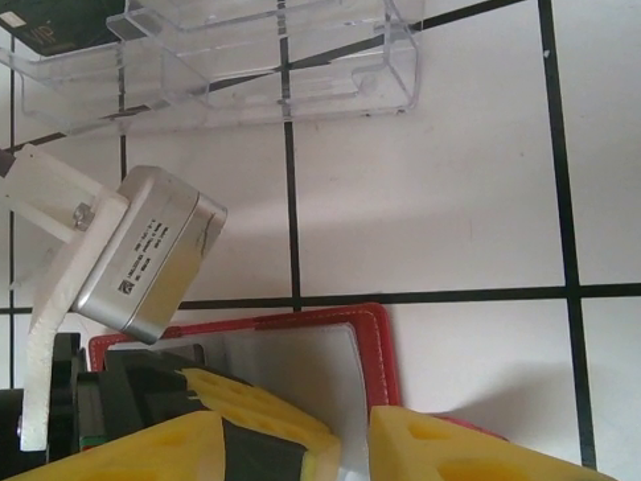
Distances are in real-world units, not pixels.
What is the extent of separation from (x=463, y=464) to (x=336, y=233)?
14.0cm

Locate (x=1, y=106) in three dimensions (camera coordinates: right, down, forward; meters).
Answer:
(-0.204, -0.086, 0.320)

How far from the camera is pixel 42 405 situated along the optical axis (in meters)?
0.123

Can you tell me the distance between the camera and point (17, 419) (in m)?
0.134

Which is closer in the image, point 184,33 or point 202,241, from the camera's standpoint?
point 202,241

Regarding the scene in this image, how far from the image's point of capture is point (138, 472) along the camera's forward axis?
68 millimetres

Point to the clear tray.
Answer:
(298, 41)

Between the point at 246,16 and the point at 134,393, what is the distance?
170mm

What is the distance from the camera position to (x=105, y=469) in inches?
2.69

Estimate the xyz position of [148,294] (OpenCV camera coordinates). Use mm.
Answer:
(-43, 13, 127)

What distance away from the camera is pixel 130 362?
0.166m

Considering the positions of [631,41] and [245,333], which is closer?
[631,41]

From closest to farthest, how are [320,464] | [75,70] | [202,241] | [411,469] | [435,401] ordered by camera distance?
1. [411,469]
2. [202,241]
3. [320,464]
4. [435,401]
5. [75,70]

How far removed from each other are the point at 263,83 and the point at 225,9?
0.045 meters

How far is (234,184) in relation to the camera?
0.231 meters

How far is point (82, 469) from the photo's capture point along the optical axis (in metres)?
0.068

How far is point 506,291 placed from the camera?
0.177 m

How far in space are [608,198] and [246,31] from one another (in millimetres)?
161
